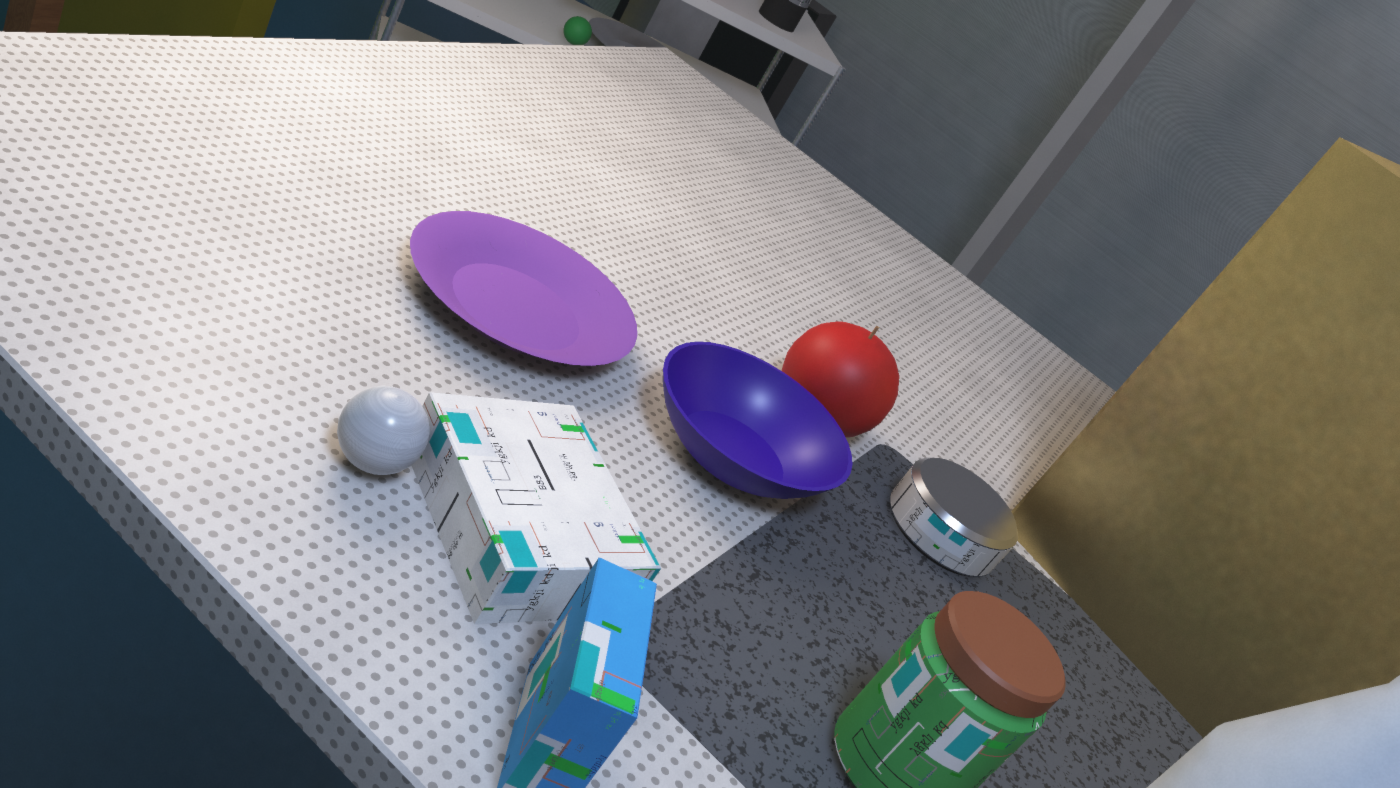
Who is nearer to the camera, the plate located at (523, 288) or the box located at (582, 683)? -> The box is in front.
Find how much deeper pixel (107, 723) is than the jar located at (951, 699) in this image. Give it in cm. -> Around 69.4 centimetres, I think.
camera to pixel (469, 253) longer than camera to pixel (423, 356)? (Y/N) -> Y
